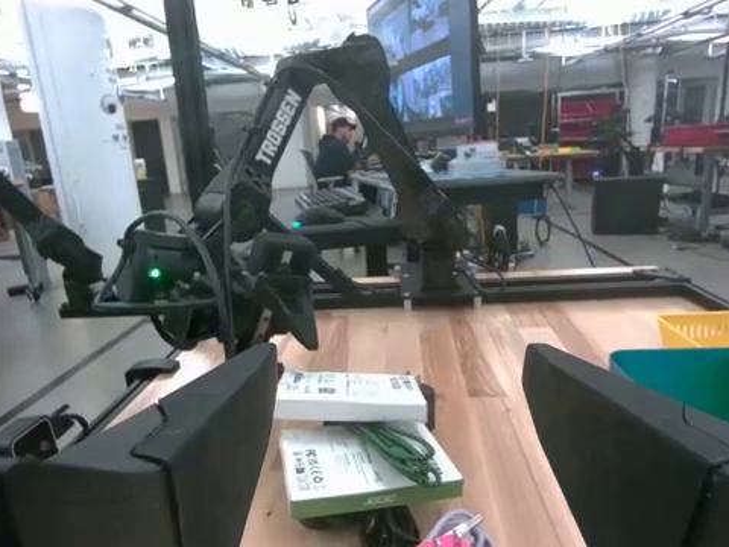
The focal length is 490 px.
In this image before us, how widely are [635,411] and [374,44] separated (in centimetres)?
59.9

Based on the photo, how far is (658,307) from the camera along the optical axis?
715mm

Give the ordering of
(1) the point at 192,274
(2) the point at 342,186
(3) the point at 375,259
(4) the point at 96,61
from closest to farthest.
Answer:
1. (1) the point at 192,274
2. (3) the point at 375,259
3. (2) the point at 342,186
4. (4) the point at 96,61

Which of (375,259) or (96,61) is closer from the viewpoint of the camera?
(375,259)

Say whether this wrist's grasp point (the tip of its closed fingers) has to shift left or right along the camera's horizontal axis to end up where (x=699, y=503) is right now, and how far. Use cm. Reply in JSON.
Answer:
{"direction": "right", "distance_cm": 3.3}

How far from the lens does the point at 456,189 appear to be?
1.25 m

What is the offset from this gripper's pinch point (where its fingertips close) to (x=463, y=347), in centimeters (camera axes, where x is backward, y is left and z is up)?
(-51.5, -11.7, -7.4)

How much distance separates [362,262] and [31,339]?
2.83 m

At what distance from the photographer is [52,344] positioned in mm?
2958

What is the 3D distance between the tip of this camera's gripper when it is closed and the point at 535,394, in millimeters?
28

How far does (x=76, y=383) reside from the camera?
2.44 m

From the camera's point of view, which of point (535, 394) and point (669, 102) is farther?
point (669, 102)

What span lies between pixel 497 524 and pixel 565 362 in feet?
0.96

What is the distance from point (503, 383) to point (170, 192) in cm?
442.2

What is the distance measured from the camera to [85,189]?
3.08 m

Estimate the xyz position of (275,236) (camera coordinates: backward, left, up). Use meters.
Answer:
(-0.455, 0.082, 0.034)

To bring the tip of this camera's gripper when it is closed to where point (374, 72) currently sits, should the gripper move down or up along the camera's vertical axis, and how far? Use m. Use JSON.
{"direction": "up", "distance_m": 0.265}

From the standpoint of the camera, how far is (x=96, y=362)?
8.827ft

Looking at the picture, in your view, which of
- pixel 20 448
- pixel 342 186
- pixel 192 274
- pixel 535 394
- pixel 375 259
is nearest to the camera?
pixel 535 394

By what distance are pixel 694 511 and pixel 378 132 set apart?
2.057ft

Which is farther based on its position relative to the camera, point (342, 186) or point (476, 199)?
point (342, 186)

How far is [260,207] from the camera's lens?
0.53 meters

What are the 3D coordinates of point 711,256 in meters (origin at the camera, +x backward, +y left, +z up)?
(-3.777, -2.644, 0.133)

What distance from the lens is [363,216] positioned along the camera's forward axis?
1273mm

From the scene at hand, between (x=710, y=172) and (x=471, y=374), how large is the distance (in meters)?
4.79

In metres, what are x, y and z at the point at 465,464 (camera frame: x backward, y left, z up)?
(-0.401, -0.082, -0.155)

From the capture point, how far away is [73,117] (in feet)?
9.74
